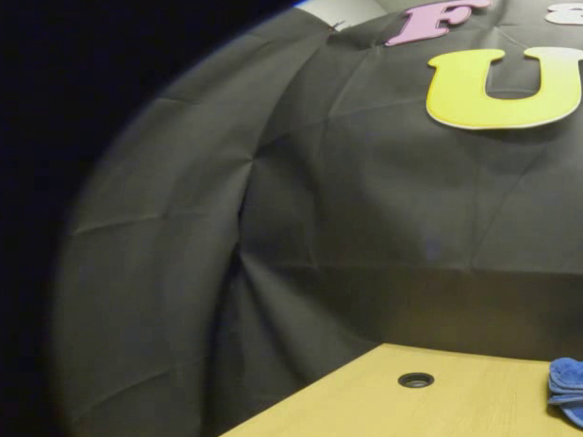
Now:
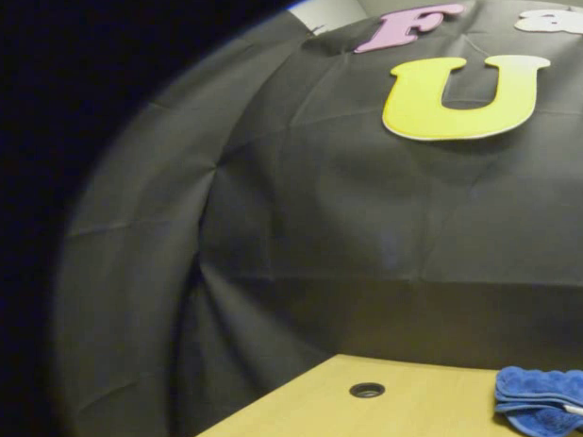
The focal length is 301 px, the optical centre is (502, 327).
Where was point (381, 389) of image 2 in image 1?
[430, 379]
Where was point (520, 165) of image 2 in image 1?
[568, 156]
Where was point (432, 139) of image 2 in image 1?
[480, 128]
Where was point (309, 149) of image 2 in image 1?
[351, 139]
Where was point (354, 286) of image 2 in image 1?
[402, 275]
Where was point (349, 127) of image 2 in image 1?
[391, 117]
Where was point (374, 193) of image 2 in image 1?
[422, 182]
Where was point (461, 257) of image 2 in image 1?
[514, 246]
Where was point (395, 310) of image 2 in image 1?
[445, 299]
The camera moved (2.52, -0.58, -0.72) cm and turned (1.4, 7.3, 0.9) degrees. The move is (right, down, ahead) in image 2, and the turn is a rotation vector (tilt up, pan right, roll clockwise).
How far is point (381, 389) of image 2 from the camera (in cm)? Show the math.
Match in image 1: (430, 379)
Lens distortion: too large to triangulate
Depth by eye ≈ 45.6 cm
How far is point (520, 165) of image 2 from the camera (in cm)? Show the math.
Match in image 1: (568, 156)
Lens distortion: too large to triangulate
Depth by eye ≈ 48.0 cm
